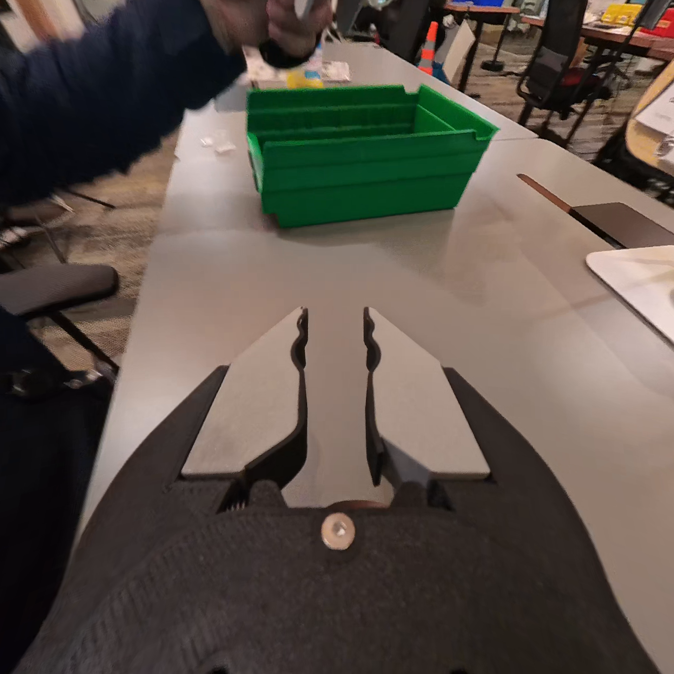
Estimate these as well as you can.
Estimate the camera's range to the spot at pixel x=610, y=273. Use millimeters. Looks like 334 millimeters.
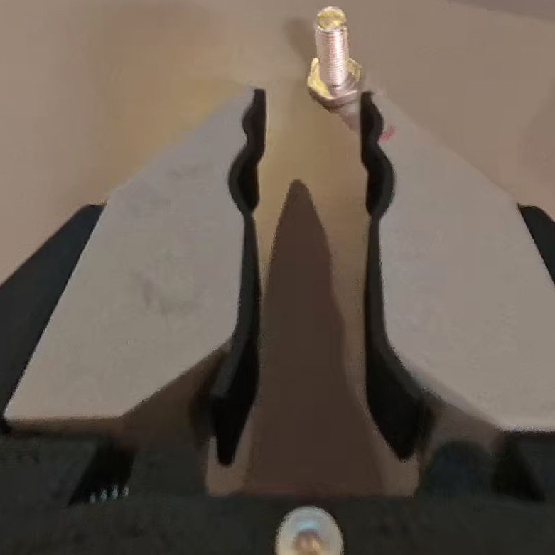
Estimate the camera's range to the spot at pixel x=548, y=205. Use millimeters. Looks like 168 millimeters.
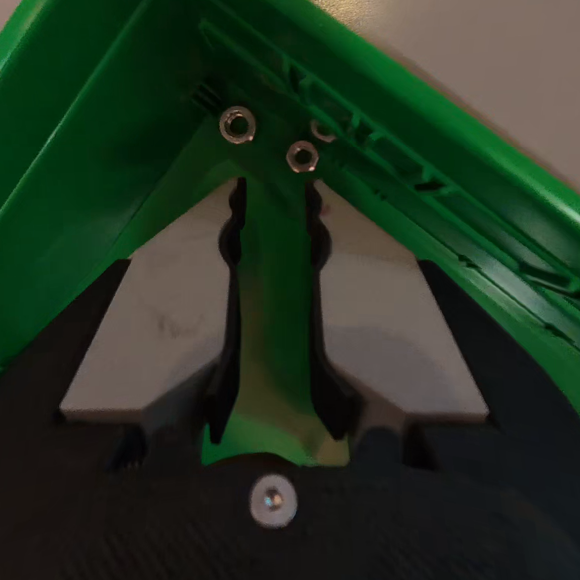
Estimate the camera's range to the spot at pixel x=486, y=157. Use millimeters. Looks like 78 millimeters.
